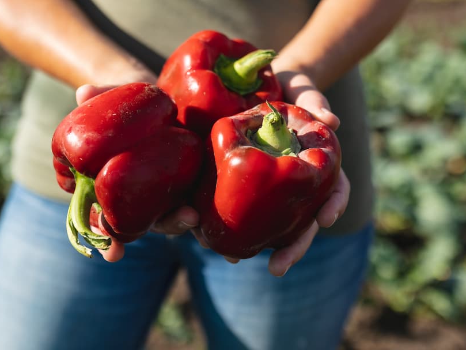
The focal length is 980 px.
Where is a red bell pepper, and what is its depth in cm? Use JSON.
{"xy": [122, 162], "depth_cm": 67.9}
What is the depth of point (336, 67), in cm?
78.4
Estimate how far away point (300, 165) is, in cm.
66.8
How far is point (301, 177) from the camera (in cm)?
66.8
